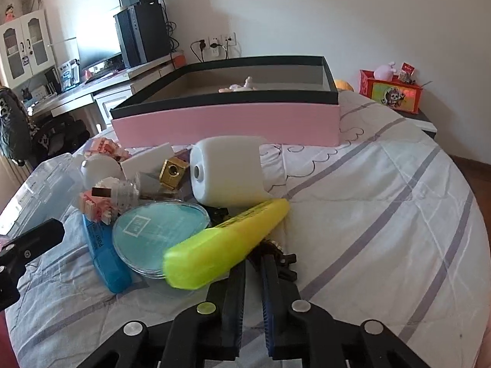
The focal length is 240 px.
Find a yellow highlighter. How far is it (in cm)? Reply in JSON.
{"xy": [211, 252], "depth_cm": 9.4}
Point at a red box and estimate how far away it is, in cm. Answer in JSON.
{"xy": [397, 94], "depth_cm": 96.3}
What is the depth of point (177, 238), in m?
0.126
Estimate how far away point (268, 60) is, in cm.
38.4
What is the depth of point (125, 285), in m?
0.130
